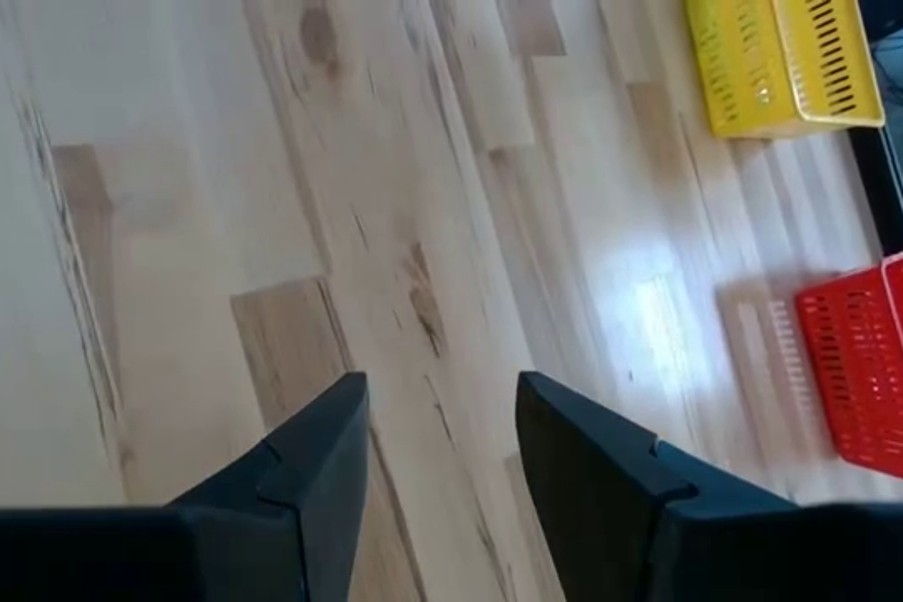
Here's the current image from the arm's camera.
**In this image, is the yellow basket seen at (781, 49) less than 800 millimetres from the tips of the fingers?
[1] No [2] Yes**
2

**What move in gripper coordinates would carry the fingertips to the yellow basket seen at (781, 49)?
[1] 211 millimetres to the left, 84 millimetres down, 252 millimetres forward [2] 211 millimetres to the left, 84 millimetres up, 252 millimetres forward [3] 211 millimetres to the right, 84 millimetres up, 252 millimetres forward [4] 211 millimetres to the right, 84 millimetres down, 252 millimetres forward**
3

